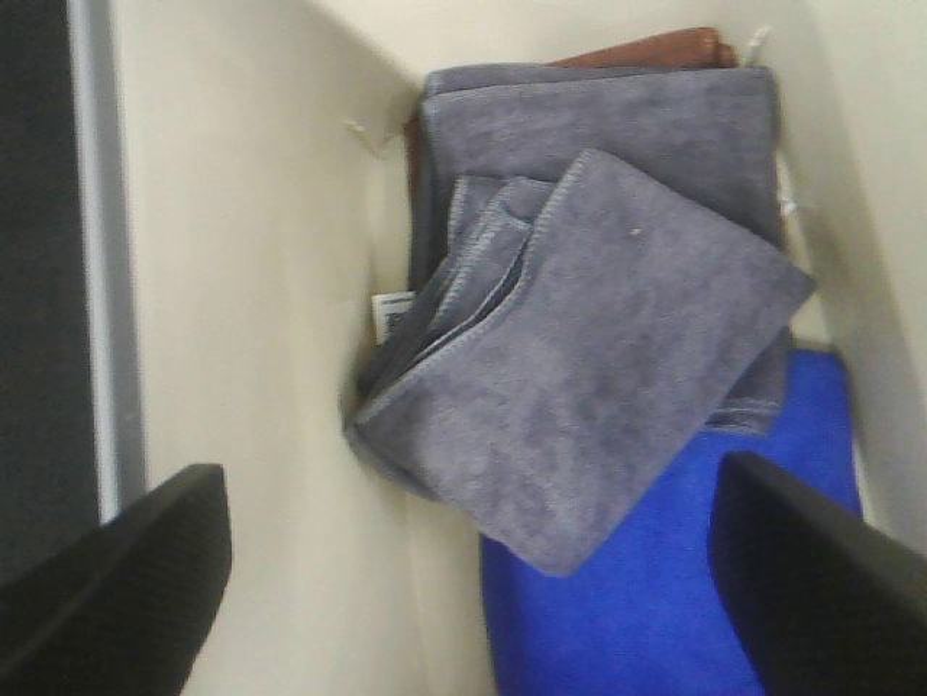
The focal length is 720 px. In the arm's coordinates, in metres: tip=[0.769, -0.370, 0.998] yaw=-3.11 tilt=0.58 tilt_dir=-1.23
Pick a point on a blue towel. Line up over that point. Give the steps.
Blue towel: at (681, 595)
Spot straight below the gripper: (547, 477)
Gap right in the image ≈ 0.057 m
Gap up in the image ≈ -0.050 m
Image right, in the arm's axes = (cos(yaw), sin(yaw)) = (cos(-3.11), sin(-3.11)) = (-1.000, -0.032)
Image up, in the arm's axes = (-sin(yaw), cos(yaw)) = (0.032, -1.000)
Move = gap right × image right + gap up × image up = 0.057 × (-1.000, -0.032) + (-0.050) × (0.032, -1.000) = (-0.059, 0.048) m
Target = tip + move = (0.769, -0.370) + (-0.059, 0.048) = (0.710, -0.322) m
Length of the move = √((-0.059)² + 0.048²) = 0.076 m
Lined up to begin with (within 0.02 m)? 0.076 ≥ 0.02, so no
